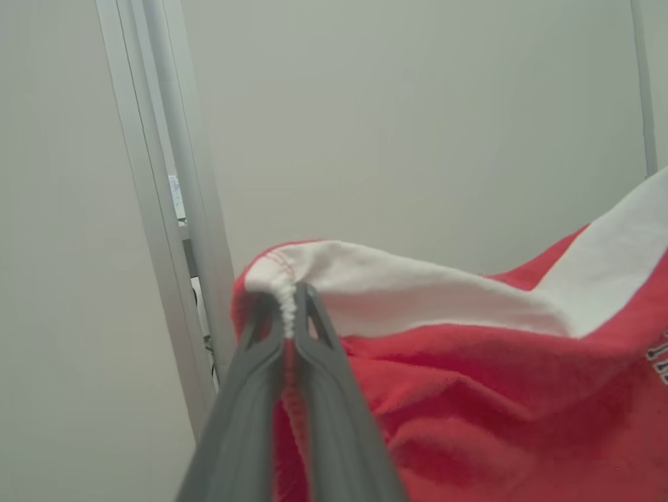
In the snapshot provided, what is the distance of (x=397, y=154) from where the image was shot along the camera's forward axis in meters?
0.50

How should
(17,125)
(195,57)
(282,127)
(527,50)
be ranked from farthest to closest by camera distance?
(527,50) > (282,127) > (195,57) > (17,125)

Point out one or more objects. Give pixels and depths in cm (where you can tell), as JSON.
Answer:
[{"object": "metal post", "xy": [168, 208], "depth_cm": 34.2}, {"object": "garment", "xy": [486, 400]}]

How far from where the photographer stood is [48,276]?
0.30m

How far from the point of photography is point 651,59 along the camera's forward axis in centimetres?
69.5

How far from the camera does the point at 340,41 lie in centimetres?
44.8

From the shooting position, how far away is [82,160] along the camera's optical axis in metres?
0.31

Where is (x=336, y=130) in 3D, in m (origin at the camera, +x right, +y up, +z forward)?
(0.002, 0.145, 0.445)

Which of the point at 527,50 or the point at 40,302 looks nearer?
the point at 40,302

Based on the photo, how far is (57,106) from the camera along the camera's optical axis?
0.30 m

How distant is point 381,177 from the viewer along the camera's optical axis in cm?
48.7

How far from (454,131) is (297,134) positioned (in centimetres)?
26.7

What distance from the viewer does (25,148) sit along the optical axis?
0.952 feet

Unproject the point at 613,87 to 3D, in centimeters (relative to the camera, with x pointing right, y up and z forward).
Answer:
(50.2, 29.5, 70.2)

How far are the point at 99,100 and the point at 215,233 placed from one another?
0.527 ft

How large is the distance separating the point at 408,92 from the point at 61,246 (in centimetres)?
45.8

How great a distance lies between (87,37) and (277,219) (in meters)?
0.24

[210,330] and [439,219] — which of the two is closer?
[210,330]
